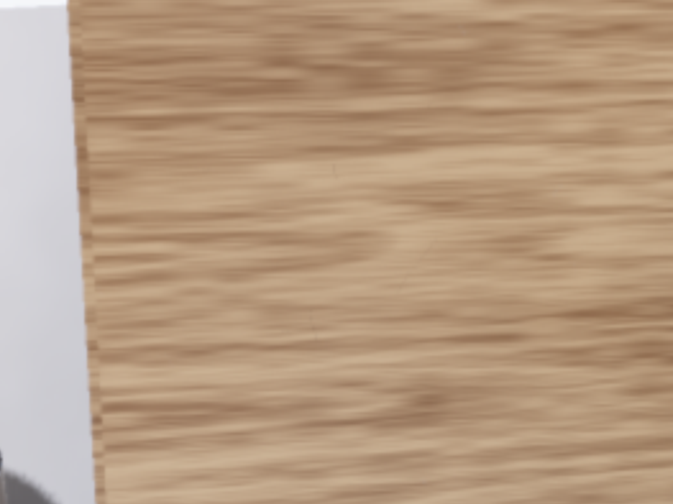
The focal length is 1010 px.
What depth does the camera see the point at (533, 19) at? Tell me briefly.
268 millimeters.
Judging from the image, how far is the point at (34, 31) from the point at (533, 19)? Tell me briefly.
Just about 249 millimeters.
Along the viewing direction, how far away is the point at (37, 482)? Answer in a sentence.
Its depth is about 501 millimeters.
